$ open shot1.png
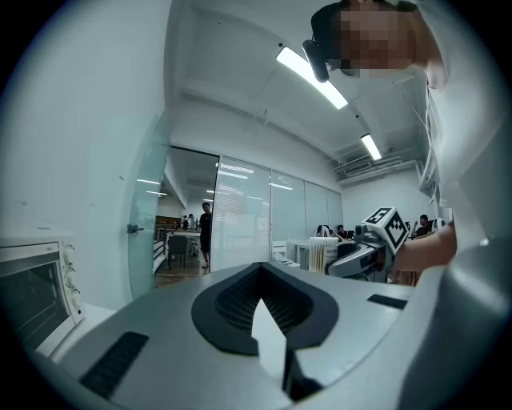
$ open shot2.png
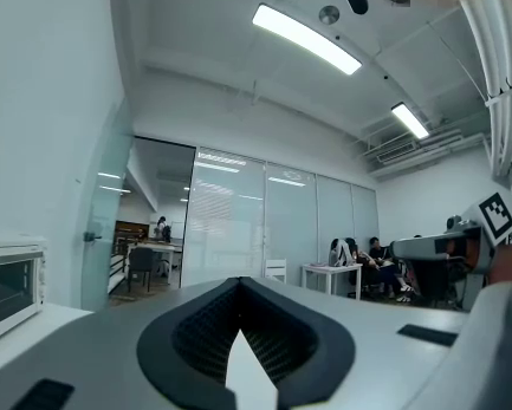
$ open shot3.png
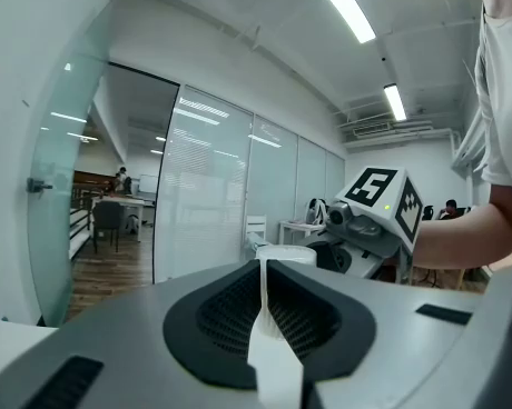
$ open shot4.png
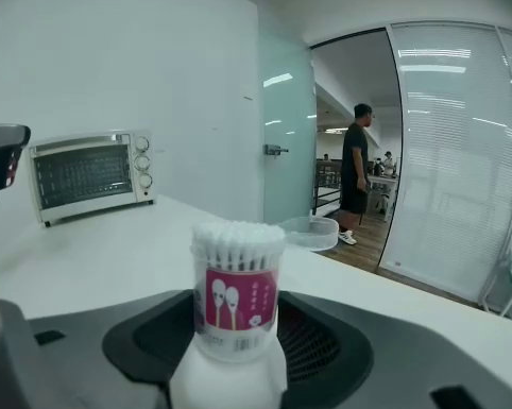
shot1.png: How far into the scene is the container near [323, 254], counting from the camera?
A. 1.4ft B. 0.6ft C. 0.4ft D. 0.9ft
B.
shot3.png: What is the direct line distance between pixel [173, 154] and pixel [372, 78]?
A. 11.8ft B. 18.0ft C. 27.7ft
A.
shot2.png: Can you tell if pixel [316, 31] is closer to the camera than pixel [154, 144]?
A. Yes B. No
A.
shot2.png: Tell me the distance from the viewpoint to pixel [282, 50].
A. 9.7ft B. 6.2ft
B.
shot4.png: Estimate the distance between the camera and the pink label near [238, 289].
0.2ft
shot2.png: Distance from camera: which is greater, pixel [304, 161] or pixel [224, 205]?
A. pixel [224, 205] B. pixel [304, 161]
B.
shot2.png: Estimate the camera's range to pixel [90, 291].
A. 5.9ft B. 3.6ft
B.
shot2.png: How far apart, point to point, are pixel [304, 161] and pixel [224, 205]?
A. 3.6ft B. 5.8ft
B.
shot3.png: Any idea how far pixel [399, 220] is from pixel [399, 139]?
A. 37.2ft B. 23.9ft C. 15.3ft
C.
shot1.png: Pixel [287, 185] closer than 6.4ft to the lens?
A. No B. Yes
A.
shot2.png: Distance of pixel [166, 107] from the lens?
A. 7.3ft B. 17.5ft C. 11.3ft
A.
